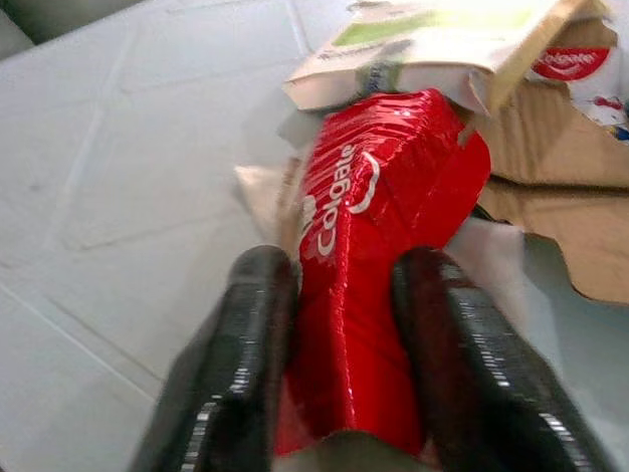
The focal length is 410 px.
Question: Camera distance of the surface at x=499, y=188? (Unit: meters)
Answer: 0.133m.

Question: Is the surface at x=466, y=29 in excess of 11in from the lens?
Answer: No.

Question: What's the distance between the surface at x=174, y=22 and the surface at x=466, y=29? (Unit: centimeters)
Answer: 19.3cm.

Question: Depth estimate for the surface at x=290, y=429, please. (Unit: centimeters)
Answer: 8.1cm.

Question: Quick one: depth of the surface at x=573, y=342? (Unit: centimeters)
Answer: 9.4cm.

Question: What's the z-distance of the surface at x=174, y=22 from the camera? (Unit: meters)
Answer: 0.260m.

